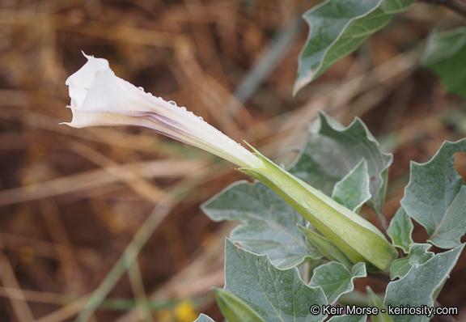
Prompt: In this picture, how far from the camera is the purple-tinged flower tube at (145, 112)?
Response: about 232 millimetres

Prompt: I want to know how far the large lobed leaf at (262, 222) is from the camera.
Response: about 288 millimetres

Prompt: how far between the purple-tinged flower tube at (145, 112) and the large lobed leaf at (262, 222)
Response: about 83 millimetres

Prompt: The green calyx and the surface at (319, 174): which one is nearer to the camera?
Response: the green calyx

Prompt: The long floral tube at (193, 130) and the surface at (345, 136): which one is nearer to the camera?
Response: the long floral tube at (193, 130)

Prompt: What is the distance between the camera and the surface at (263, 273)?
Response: about 237 millimetres

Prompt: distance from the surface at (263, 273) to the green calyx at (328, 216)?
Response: about 31 millimetres

